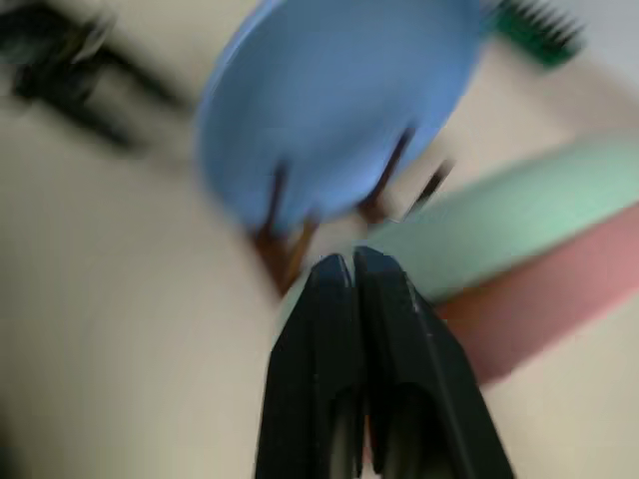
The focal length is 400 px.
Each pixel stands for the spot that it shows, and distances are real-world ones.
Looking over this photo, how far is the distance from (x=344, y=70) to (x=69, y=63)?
0.554 ft

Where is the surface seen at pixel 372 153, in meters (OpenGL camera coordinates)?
(0.044, 0.065, -0.299)

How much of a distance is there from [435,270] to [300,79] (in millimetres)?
167

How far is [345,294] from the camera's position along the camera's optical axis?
2.91 inches

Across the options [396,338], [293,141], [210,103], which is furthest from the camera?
[293,141]

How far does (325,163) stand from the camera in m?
0.288

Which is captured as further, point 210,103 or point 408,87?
point 408,87

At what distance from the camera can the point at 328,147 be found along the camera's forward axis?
0.281 meters

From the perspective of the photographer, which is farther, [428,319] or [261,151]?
[261,151]

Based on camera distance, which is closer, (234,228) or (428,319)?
(428,319)

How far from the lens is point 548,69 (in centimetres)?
51.4

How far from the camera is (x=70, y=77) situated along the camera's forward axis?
0.785 feet

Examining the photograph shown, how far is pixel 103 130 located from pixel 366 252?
8.48 inches

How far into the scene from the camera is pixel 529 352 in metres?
0.091

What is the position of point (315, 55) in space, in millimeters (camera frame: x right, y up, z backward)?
(0, 103, -220)

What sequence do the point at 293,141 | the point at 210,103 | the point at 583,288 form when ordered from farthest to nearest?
the point at 293,141, the point at 210,103, the point at 583,288

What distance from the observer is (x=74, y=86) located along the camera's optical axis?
24.1cm

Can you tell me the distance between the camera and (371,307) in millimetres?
73

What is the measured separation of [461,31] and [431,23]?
2.3 centimetres

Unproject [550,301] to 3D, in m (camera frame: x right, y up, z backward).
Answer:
(0.057, -0.015, -0.094)

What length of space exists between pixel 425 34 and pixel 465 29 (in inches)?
1.05

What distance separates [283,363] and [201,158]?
0.526 feet

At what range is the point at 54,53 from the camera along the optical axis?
0.233 m
